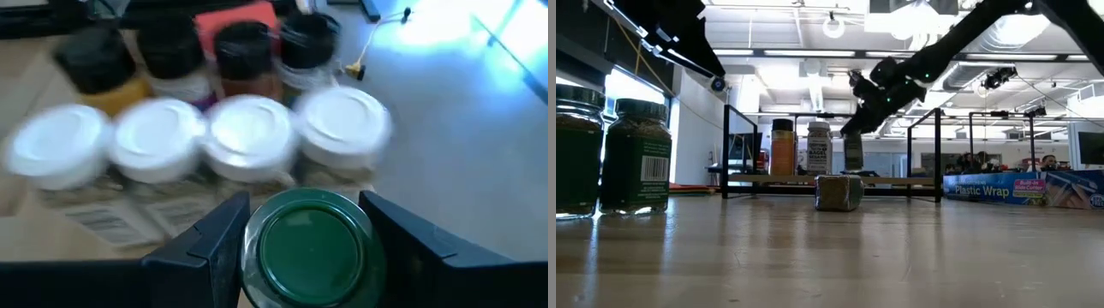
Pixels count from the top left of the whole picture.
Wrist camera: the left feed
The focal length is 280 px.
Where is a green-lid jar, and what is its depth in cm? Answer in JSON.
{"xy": [310, 244], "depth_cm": 8.1}
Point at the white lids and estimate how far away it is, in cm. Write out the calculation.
Pixel: (249, 129)
Opposite edges: (208, 135), (298, 142)
Size in pixels = sqrt((298 - 208)^2 + (142 - 135)^2) = 90 px
Real size: about 4.2 cm
Distance = focal length * real size / size in pixels = 280 * 4.2 / 90 = 13.1 cm
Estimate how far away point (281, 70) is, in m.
0.198
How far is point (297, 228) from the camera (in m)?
0.084
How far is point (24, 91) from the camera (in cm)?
38.7
